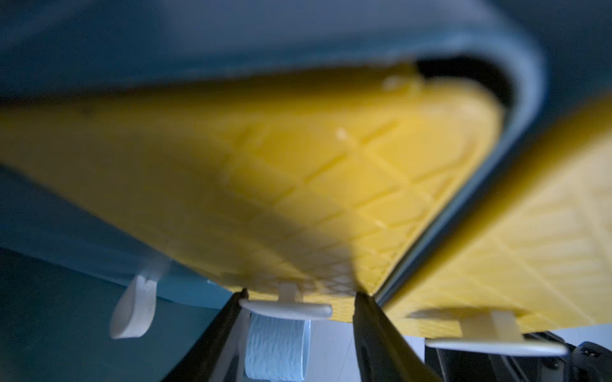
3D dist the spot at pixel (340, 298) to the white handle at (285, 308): 3 cm
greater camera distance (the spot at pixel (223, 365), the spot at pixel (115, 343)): the spot at pixel (115, 343)
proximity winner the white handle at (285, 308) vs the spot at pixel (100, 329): the white handle at (285, 308)
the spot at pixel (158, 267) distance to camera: 10 cm
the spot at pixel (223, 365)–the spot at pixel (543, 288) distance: 10 cm
